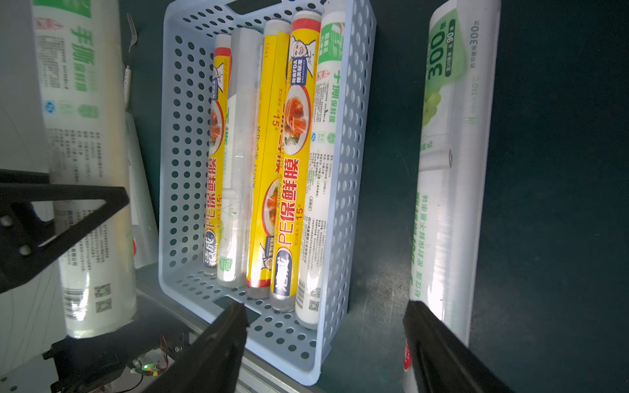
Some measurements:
<question>Where's the basket at column 293, row 347 relative to you, gripper frame, all three ways?
(A) left: 2.9cm, down: 13.3cm, forward: 6.7cm
(B) right: 2.9cm, up: 13.3cm, forward: 6.7cm
(C) right: 2.9cm, down: 13.3cm, forward: 6.7cm
(D) left: 2.9cm, up: 13.3cm, forward: 6.7cm</question>
<answer>(A) left: 2.9cm, down: 13.3cm, forward: 6.7cm</answer>
